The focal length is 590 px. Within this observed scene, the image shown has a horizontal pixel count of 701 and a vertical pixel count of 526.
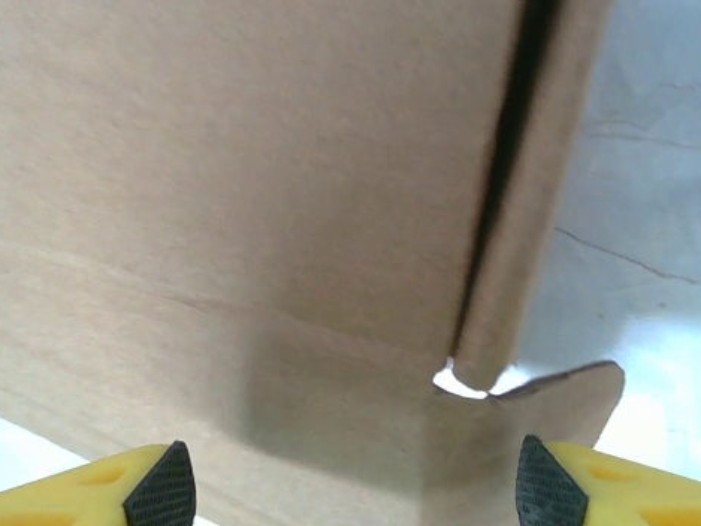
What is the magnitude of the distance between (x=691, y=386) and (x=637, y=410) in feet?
0.038

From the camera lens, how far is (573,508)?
2.84 inches

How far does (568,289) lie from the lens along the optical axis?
4.75 inches

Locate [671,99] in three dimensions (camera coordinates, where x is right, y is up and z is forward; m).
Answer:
(0.057, 0.029, 0.104)

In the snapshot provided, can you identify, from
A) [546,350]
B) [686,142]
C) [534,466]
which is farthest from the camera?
[546,350]

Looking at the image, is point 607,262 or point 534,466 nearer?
point 534,466

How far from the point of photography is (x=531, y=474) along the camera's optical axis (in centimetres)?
8.7

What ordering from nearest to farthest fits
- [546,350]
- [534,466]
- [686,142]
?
1. [534,466]
2. [686,142]
3. [546,350]

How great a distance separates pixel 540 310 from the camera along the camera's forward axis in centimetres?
12.4

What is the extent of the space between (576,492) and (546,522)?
0.039ft

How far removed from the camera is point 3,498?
2.81 inches

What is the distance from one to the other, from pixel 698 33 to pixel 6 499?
12.6cm

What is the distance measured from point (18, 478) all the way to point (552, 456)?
0.227 metres

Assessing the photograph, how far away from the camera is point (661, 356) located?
0.117 m

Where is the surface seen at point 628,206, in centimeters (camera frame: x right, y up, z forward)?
(5.3, 1.1, 11.2)

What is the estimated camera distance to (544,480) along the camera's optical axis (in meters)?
0.081

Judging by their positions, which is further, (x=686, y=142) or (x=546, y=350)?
(x=546, y=350)

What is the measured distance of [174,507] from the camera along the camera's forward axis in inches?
3.39

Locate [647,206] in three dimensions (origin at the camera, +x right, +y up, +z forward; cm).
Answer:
(5.6, 1.1, 11.1)

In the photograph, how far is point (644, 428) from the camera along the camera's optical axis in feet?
0.400

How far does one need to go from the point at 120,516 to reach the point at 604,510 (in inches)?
2.19

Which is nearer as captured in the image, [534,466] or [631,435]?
[534,466]

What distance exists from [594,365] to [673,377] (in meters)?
0.015
